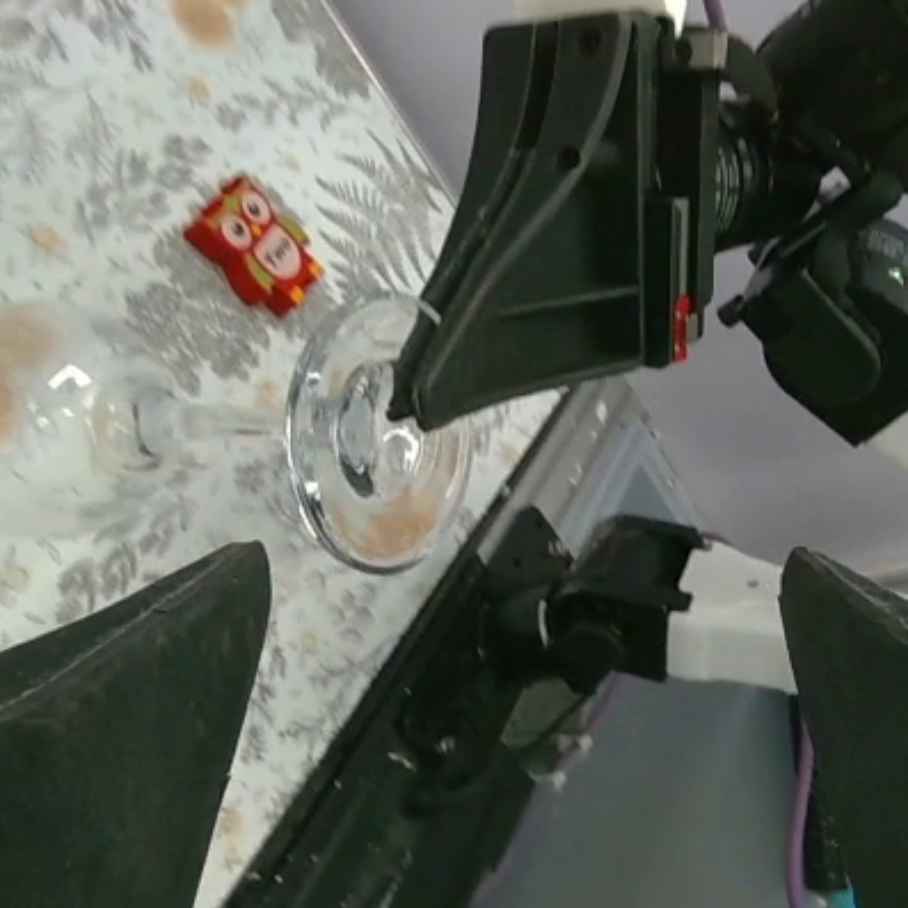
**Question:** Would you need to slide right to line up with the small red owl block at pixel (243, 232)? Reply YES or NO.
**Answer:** NO

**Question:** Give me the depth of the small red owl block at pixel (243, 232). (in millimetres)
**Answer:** Around 482 mm.

